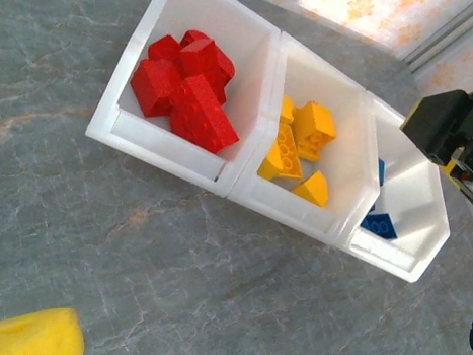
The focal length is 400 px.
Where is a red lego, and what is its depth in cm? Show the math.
Pixel: (155, 81)
Edge pixels: (152, 115), (158, 61)
Size in pixels = sqrt((158 - 152)^2 + (115 - 61)^2) = 54 px
True size: about 4.8 cm
Distance = focal length * true size / size in pixels = 400 * 4.8 / 54 = 35.6 cm
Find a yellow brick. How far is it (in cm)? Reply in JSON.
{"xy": [312, 189], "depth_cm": 39.5}
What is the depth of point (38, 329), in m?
0.083
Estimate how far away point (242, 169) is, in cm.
33.0
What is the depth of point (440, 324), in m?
0.475
